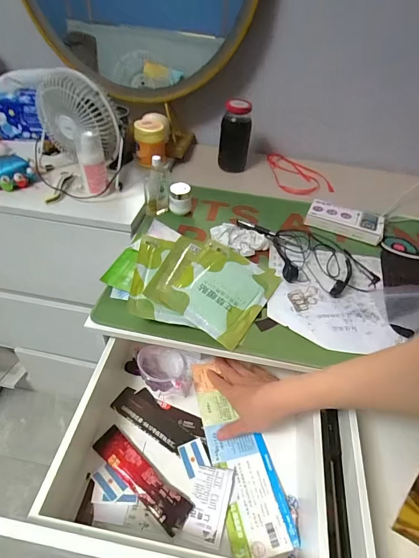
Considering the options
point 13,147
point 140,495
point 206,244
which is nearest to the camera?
point 140,495

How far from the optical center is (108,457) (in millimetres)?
425

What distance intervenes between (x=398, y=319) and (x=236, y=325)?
0.743ft

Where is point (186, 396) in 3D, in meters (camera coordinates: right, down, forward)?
(-0.035, 0.176, 0.501)

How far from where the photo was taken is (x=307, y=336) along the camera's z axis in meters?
0.453

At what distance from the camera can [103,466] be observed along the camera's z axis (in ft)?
1.384

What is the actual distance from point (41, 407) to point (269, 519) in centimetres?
99.4

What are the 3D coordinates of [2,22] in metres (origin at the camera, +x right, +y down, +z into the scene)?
(-0.498, -0.620, 0.805)

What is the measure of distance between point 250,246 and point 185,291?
16.4cm

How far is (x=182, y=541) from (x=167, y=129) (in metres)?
0.744

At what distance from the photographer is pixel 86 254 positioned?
648mm

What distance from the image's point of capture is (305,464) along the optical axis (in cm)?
44.2

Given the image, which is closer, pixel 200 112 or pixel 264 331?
pixel 264 331

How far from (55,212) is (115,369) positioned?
0.295 meters

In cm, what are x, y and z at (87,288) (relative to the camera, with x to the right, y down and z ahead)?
(-26.4, 2.1, 72.0)

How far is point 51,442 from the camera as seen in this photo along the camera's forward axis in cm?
106.3

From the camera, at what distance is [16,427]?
1.090 m

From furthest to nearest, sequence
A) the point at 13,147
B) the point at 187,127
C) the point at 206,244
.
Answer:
1. the point at 187,127
2. the point at 13,147
3. the point at 206,244

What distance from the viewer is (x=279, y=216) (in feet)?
2.459

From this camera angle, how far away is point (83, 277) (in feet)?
2.288

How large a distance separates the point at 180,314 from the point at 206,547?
267 mm

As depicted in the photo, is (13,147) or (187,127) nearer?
(13,147)
